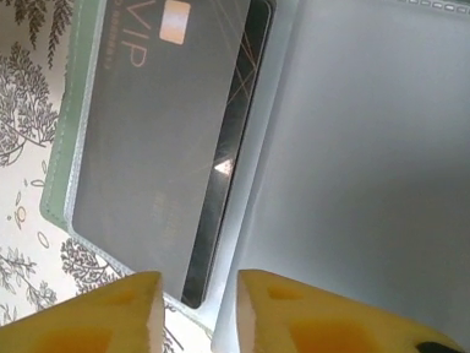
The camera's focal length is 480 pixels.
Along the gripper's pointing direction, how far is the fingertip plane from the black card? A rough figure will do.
about 0.05 metres

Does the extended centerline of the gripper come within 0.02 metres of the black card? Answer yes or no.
yes

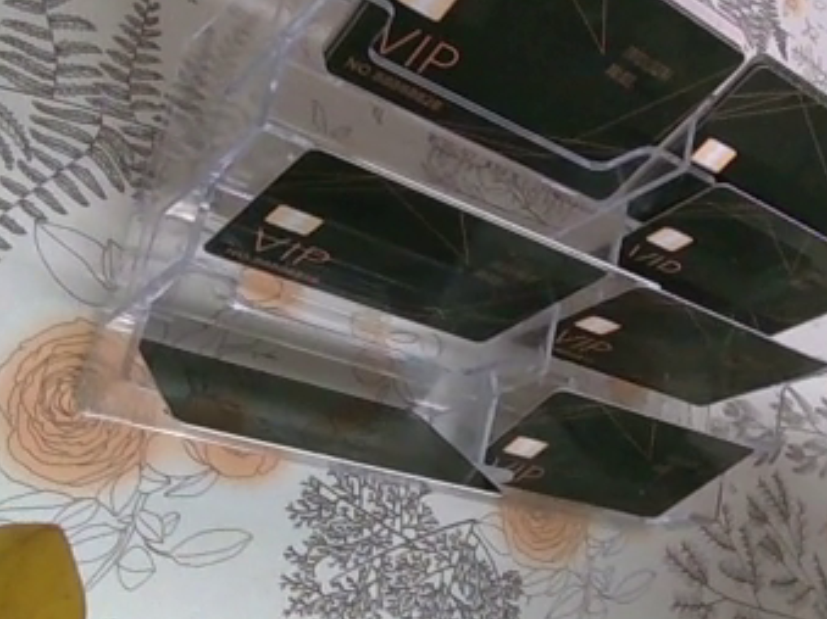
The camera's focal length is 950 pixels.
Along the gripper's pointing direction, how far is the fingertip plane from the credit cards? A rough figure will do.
about 0.14 metres

